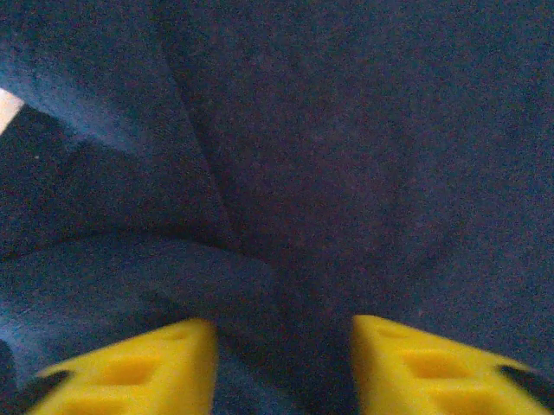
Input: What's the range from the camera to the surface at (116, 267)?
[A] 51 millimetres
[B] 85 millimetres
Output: [B] 85 millimetres
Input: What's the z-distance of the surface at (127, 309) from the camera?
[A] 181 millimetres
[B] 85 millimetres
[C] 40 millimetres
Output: [B] 85 millimetres
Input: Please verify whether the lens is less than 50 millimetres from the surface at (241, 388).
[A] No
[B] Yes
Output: [A] No
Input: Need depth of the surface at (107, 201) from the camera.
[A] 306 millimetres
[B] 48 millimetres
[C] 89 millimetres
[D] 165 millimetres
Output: [C] 89 millimetres
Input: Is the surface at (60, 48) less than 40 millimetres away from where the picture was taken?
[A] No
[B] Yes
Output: [A] No
